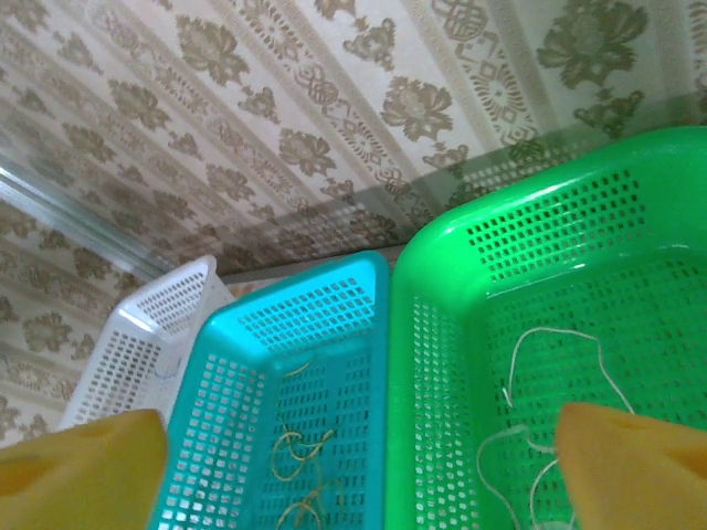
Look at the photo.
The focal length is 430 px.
<question>In this image, which is closer: the teal basket at 211,399 or the green basket at 442,332? Answer in a sentence.</question>
<answer>The green basket is closer.</answer>
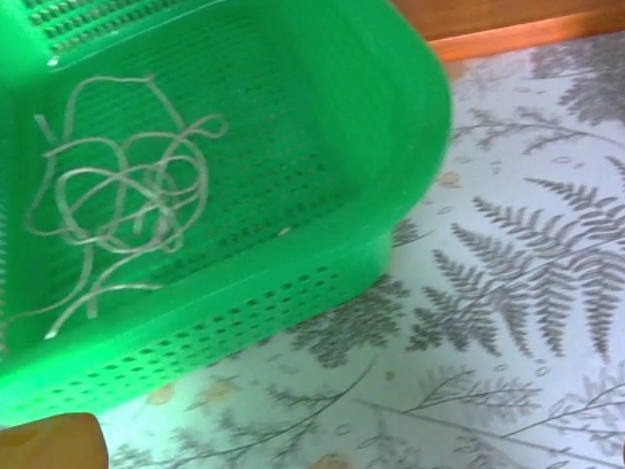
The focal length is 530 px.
<question>In this image, which is closer: the green basket at 382,66 or the surface at 137,462? Answer in a sentence.</question>
<answer>The green basket at 382,66 is closer.</answer>
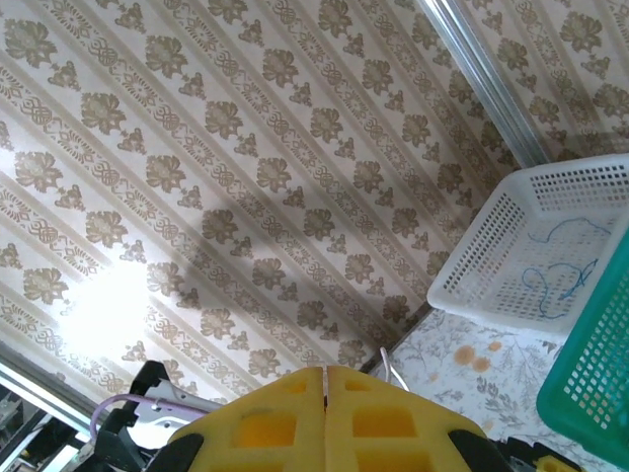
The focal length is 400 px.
<question>In this image, which is closer: the surface at 529,328 or the white basket at 499,287? Answer in a sentence.</question>
<answer>The surface at 529,328 is closer.</answer>
